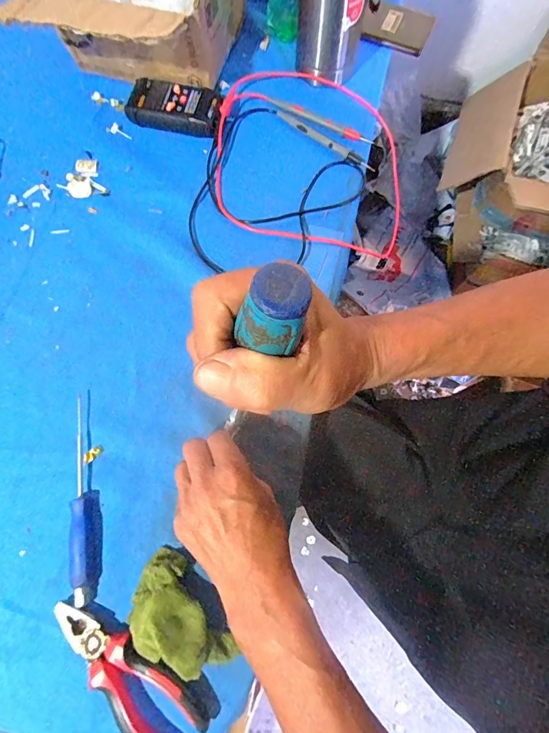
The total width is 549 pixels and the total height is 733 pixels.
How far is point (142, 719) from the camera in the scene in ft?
1.05

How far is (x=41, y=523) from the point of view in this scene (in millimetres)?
367

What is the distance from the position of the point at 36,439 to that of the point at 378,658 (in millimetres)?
906

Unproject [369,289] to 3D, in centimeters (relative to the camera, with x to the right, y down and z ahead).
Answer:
(25.5, -20.7, 103.9)

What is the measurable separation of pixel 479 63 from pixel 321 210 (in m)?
0.72

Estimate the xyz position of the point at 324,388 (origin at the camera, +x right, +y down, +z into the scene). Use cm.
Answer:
(2.5, 1.1, 19.2)

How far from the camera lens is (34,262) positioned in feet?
1.46

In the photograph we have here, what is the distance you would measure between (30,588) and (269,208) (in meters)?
0.46

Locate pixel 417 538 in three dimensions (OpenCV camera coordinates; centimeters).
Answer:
(14.8, 17.8, 40.0)

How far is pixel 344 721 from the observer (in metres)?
0.24

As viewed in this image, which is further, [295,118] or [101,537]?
[295,118]

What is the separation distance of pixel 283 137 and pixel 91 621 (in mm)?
557

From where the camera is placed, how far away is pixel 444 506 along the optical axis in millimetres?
391

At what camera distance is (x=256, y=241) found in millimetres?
444

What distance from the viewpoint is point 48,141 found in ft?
1.60

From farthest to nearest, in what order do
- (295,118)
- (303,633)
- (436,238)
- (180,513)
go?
1. (436,238)
2. (295,118)
3. (180,513)
4. (303,633)

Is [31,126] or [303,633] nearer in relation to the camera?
[303,633]

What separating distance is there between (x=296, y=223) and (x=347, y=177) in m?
0.10

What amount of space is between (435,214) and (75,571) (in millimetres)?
1095

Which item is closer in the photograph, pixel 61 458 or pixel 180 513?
pixel 180 513

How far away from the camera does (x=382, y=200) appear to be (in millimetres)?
999

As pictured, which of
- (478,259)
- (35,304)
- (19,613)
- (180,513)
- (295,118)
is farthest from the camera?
(478,259)

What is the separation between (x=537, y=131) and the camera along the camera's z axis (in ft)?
2.69
